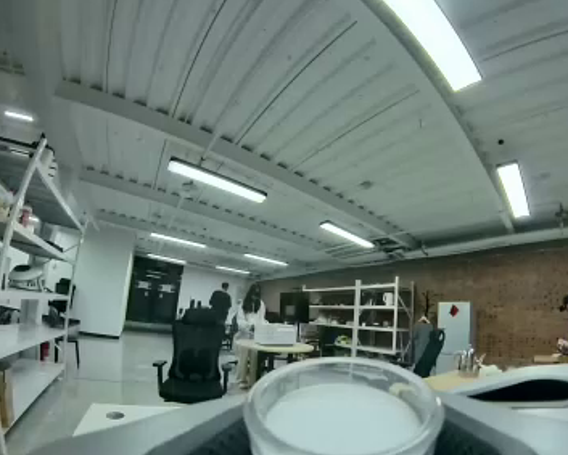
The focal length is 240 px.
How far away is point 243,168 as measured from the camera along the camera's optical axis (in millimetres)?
2629

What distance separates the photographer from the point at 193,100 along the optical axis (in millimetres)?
2129

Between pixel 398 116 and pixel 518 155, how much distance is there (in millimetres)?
1264

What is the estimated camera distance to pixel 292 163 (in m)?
2.758

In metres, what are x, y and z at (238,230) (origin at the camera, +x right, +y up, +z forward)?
(-0.915, -0.056, 5.053)

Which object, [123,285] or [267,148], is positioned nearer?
[267,148]

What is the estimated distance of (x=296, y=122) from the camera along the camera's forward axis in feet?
7.185

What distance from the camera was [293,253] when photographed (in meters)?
5.773

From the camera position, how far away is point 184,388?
1605 mm

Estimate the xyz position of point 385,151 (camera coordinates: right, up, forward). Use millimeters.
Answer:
(964, 782, 2261)

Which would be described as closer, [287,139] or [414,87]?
[414,87]

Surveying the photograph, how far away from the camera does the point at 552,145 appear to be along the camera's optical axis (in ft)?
4.470

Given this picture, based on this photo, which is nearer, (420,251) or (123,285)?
(420,251)

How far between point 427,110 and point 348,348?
4194mm

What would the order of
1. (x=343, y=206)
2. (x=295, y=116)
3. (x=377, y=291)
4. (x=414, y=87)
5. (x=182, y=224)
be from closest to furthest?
(x=414, y=87)
(x=295, y=116)
(x=343, y=206)
(x=377, y=291)
(x=182, y=224)

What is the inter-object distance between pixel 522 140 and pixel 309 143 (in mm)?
1992

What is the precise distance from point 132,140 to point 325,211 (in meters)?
2.693

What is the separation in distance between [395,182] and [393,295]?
217.0 centimetres

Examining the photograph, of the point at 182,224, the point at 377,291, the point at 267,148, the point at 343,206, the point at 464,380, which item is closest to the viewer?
the point at 464,380

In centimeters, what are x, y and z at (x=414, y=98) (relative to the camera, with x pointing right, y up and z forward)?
(93.4, 103.7, 163.4)

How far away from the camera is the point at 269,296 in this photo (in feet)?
19.619

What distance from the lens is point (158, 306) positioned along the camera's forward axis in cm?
547.2

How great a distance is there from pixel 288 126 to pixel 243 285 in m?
4.686
